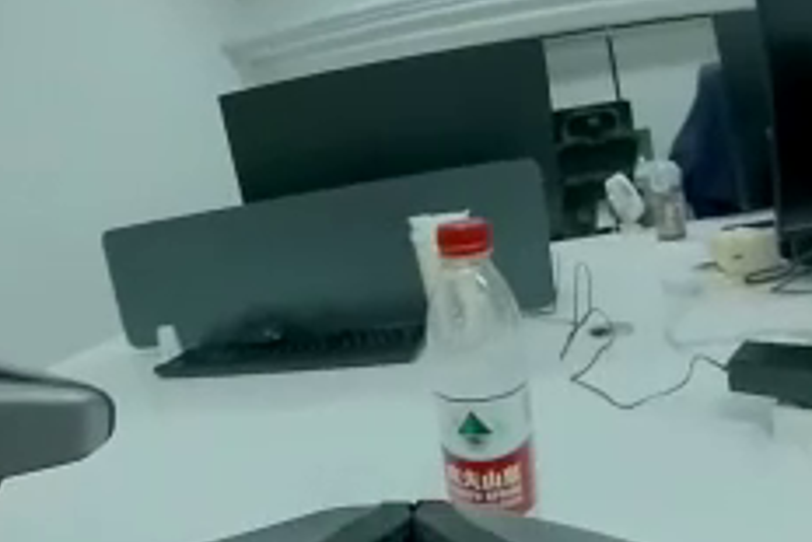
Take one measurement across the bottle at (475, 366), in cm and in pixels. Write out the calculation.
Actual size ≈ 5.7 cm
Edge pixels: (429, 371), (523, 362)
Apparent size = √((523 - 429)² + (371 - 362)²) = 94 px
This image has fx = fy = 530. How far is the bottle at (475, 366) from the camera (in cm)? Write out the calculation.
Distance from the camera = focal length · actual size / apparent size = 530 · 5.7 / 94 = 32.1 cm
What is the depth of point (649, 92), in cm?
341.4
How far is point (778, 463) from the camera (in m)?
0.36
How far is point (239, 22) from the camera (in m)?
3.36
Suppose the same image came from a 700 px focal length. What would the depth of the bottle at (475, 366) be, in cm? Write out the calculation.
Distance from the camera = focal length · actual size / apparent size = 700 · 5.7 / 94 = 42.4 cm
